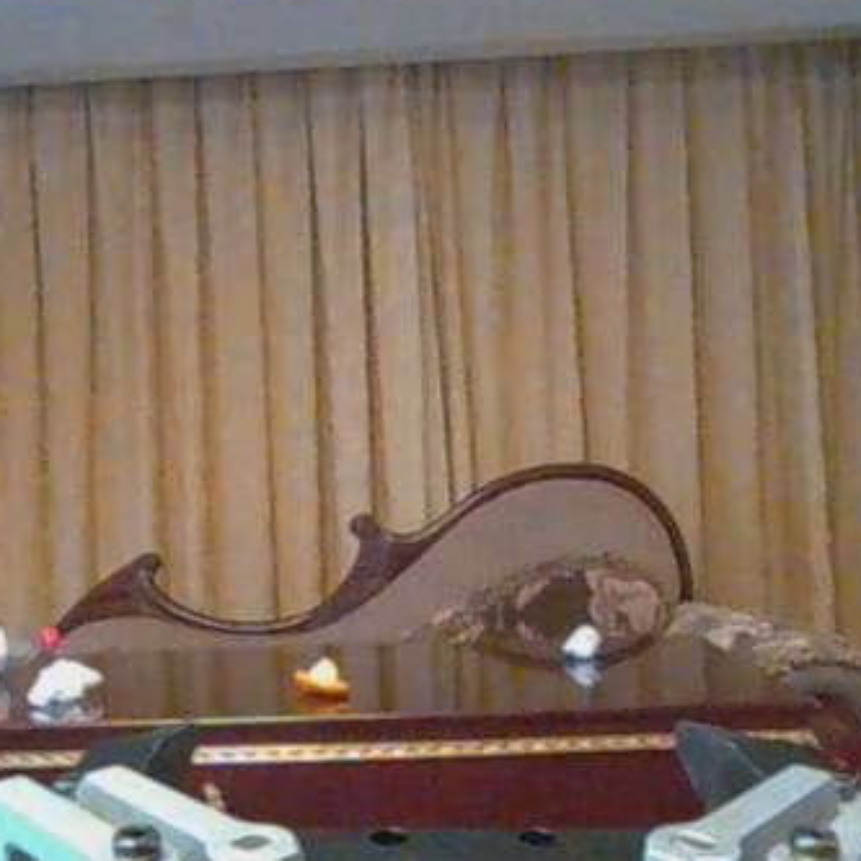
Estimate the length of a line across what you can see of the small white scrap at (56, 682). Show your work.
True size ≈ 7.1 cm
Endpoints: (32, 687), (98, 675)
Apparent size = √((98 - 32)² + (687 - 675)²) = 67 px
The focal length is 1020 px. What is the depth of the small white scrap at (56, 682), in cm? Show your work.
Distance from the camera = focal length · true size / apparent size = 1020 · 7.1 / 67 = 108.1 cm
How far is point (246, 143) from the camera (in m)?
3.121
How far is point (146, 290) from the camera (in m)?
3.126
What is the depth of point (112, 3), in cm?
252.5
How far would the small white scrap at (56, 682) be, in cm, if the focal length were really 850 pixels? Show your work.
Distance from the camera = focal length · true size / apparent size = 850 · 7.1 / 67 = 90.1 cm
